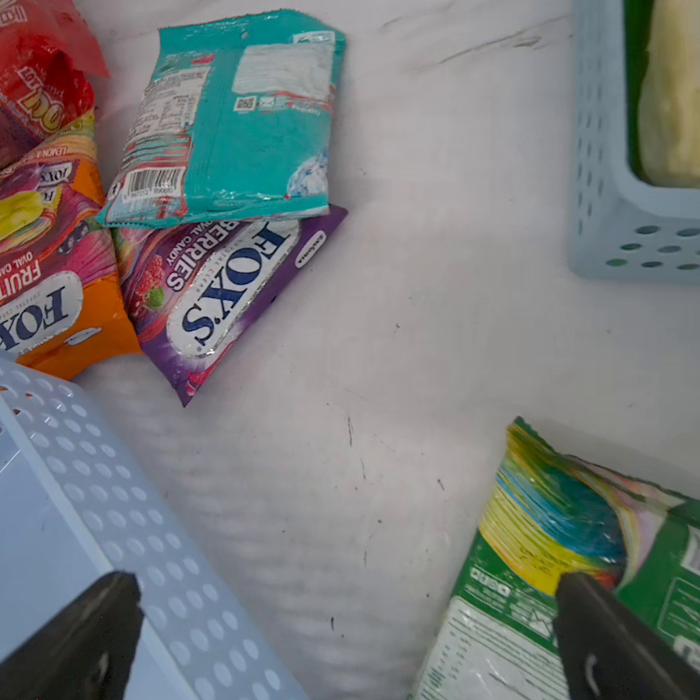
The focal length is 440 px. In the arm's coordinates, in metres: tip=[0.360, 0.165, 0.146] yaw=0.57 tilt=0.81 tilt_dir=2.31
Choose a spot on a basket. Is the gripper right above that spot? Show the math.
Basket: at (10, 501)
Spot straight below the gripper: (393, 547)
Gap right in the image ≈ -0.220 m
Gap up in the image ≈ 0.016 m
Image right, in the arm's axes = (cos(yaw), sin(yaw)) = (cos(0.57), sin(0.57)) = (0.842, 0.540)
Image up, in the arm's axes = (-sin(yaw), cos(yaw)) = (-0.540, 0.842)
Move = gap right × image right + gap up × image up = -0.220 × (0.842, 0.540) + 0.016 × (-0.540, 0.842) = (-0.194, -0.105) m
Target = tip + move = (0.360, 0.165) + (-0.194, -0.105) = (0.166, 0.060) m
Distance to move = √((-0.194)² + (-0.105)²) = 0.221 m
Lined up (within 0.02 m)? 0.221 ≥ 0.02, so no
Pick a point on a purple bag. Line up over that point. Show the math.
Purple bag: at (203, 273)
Spot straight below the gripper: (393, 547)
Gap right in the image ≈ -0.101 m
Gap up in the image ≈ 0.130 m
Image right, in the arm's axes = (cos(yaw), sin(yaw)) = (cos(0.57), sin(0.57)) = (0.842, 0.540)
Image up, in the arm's axes = (-sin(yaw), cos(yaw)) = (-0.540, 0.842)
Move = gap right × image right + gap up × image up = -0.101 × (0.842, 0.540) + 0.130 × (-0.540, 0.842) = (-0.155, 0.055) m
Target = tip + move = (0.360, 0.165) + (-0.155, 0.055) = (0.205, 0.220) m
Distance to move = √((-0.155)² + 0.055²) = 0.164 m
Lined up before the move (within 0.02 m)? 0.164 ≥ 0.02, so no
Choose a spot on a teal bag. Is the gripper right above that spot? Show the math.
Teal bag: at (225, 155)
Spot straight below the gripper: (393, 547)
Gap right in the image ≈ -0.085 m
Gap up in the image ≈ 0.188 m
Image right, in the arm's axes = (cos(yaw), sin(yaw)) = (cos(0.57), sin(0.57)) = (0.842, 0.540)
Image up, in the arm's axes = (-sin(yaw), cos(yaw)) = (-0.540, 0.842)
Move = gap right × image right + gap up × image up = -0.085 × (0.842, 0.540) + 0.188 × (-0.540, 0.842) = (-0.173, 0.112) m
Target = tip + move = (0.360, 0.165) + (-0.173, 0.112) = (0.187, 0.277) m
Distance to move = √((-0.173)² + 0.112²) = 0.206 m
Lined up (within 0.02 m)? 0.206 ≥ 0.02, so no
